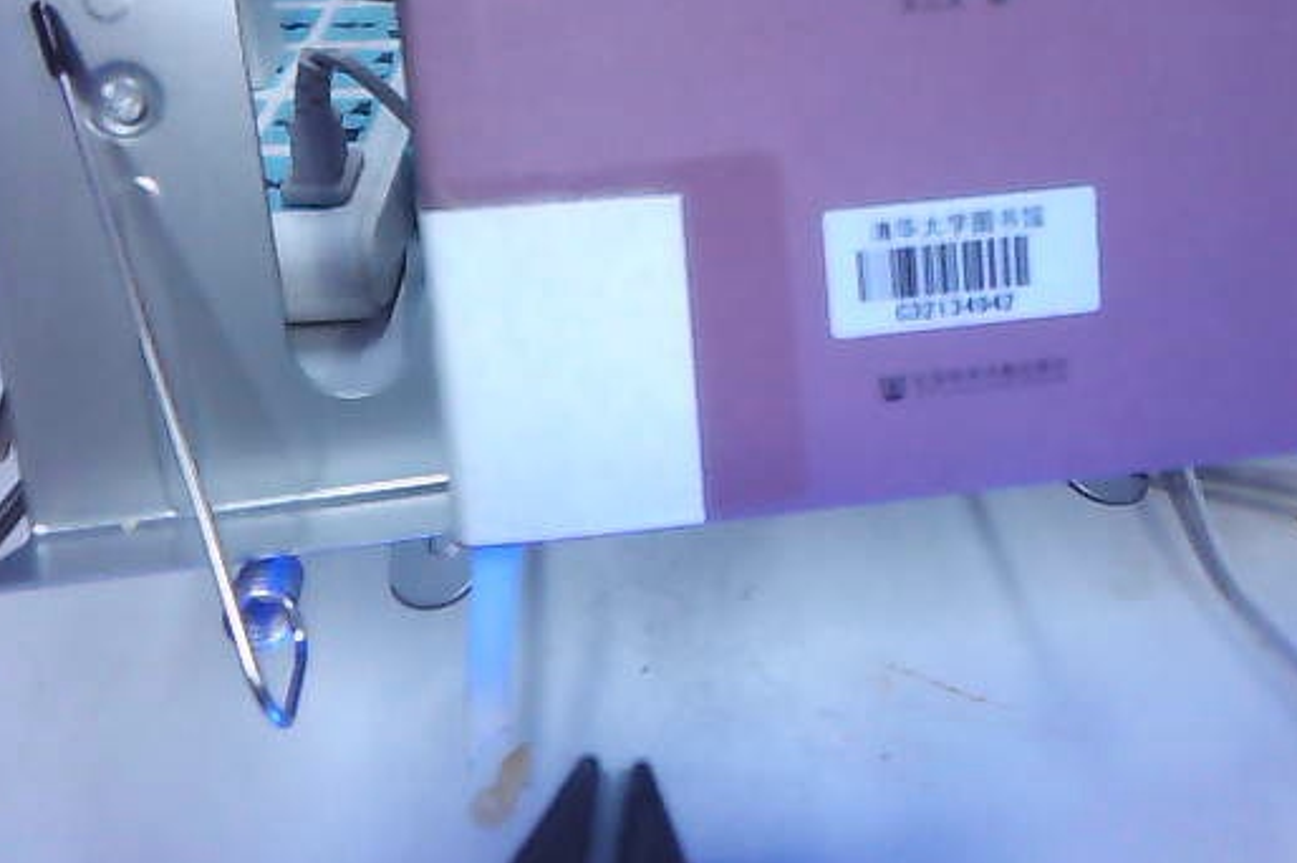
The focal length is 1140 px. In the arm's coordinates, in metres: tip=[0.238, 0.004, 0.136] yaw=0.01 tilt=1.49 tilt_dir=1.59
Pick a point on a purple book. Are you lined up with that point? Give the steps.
Purple book: at (907, 89)
Where the gripper would land, going straight down: below the image
Error right in the image: about 0.035 m
Error up in the image: about 0.090 m
Image right, in the arm's axes = (cos(yaw), sin(yaw)) = (cos(0.01), sin(0.01)) = (1.000, 0.010)
Image up, in the arm's axes = (-sin(yaw), cos(yaw)) = (-0.010, 1.000)
Move = error right * image right + error up * image up = 0.035 * (1.000, 0.010) + 0.090 * (-0.010, 1.000) = (0.034, 0.090) m
Goal = tip + move = (0.238, 0.004) + (0.034, 0.090) = (0.272, 0.094) m
Length of the move = sqrt(0.034^2 + 0.090^2) = 0.096 m
Lined up (within 0.02 m)? 0.096 >= 0.02, so no
